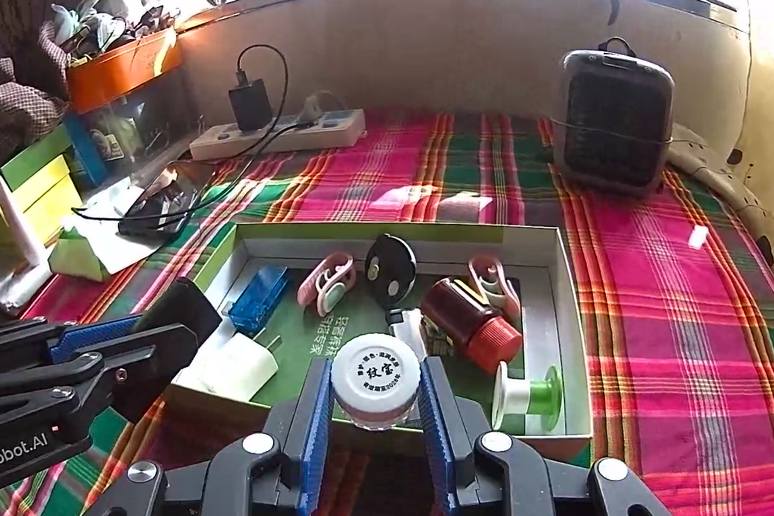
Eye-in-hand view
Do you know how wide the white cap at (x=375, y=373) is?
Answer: It's about 1.0 in across.
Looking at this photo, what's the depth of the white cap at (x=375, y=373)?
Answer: That's 4.3 in.
